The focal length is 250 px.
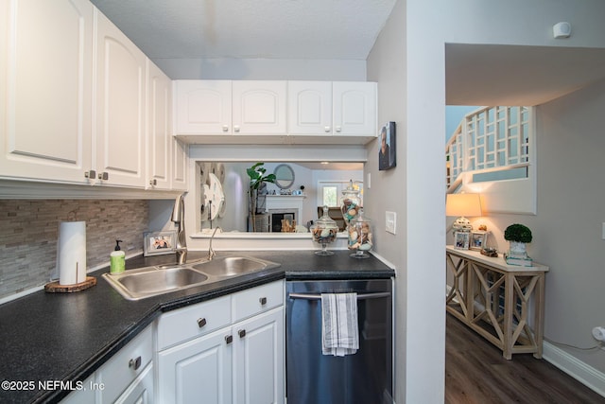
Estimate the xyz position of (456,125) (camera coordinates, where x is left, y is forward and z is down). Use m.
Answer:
(-2.87, 4.70, -1.43)

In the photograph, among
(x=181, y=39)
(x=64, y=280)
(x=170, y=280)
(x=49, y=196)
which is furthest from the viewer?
(x=181, y=39)

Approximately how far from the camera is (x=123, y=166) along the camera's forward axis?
1.33m

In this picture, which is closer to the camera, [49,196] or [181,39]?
[49,196]

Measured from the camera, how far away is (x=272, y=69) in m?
2.20

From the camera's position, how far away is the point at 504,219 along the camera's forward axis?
103 inches

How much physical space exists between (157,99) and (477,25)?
6.50 ft

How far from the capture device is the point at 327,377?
5.03 ft

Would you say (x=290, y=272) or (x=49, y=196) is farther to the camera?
(x=290, y=272)

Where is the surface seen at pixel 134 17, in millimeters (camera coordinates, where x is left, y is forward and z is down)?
(1136, 1701, -1248)

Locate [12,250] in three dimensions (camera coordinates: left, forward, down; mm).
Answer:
(1316, 1142, 219)

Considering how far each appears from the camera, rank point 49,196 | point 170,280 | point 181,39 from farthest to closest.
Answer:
point 181,39 → point 170,280 → point 49,196

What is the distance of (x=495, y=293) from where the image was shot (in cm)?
253

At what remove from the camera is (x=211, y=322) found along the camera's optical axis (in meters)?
1.25

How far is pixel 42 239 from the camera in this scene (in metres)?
1.27

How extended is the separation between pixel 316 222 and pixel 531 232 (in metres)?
2.03

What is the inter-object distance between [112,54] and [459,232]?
3.46 metres

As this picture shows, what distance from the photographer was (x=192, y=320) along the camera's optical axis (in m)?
1.18

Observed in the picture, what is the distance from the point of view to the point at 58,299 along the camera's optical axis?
1.15 m

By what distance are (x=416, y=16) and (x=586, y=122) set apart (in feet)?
5.54

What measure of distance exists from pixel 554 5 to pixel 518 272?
1916 millimetres

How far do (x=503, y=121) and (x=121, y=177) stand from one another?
353 centimetres

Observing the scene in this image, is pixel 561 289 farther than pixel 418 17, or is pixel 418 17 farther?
pixel 561 289
